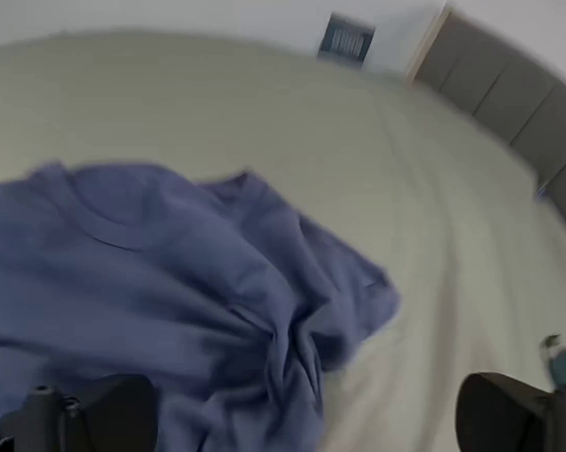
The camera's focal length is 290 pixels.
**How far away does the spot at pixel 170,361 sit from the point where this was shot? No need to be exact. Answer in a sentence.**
In camera coordinates, the spot at pixel 170,361 has a depth of 15 cm.

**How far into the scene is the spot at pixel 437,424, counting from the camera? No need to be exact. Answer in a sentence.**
The spot at pixel 437,424 has a depth from the camera of 17 cm.

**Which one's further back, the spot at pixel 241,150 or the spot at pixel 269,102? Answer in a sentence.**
Comparing how far the spot at pixel 241,150 and the spot at pixel 269,102 are from the camera, the farther is the spot at pixel 269,102.

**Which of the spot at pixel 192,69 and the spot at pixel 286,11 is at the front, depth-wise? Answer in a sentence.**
Of the two, the spot at pixel 192,69 and the spot at pixel 286,11, the one nearest the camera is the spot at pixel 192,69.

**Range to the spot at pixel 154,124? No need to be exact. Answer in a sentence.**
In camera coordinates, the spot at pixel 154,124 has a depth of 30 cm.

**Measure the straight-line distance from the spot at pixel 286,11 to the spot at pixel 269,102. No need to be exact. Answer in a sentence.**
Between the spot at pixel 286,11 and the spot at pixel 269,102, the distance is 57 cm.

